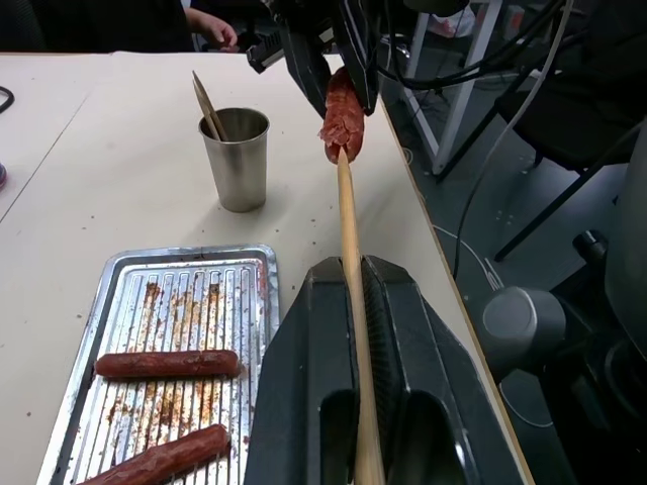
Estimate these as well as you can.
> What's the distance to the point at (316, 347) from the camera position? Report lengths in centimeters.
6 cm or so.
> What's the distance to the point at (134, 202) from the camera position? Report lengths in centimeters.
The point at (134, 202) sits about 39 cm away.
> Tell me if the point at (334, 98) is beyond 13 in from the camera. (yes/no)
no
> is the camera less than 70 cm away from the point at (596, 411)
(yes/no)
yes
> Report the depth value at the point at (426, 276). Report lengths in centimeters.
35 cm, roughly.
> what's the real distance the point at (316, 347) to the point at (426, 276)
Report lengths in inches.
I'd say 12 in.
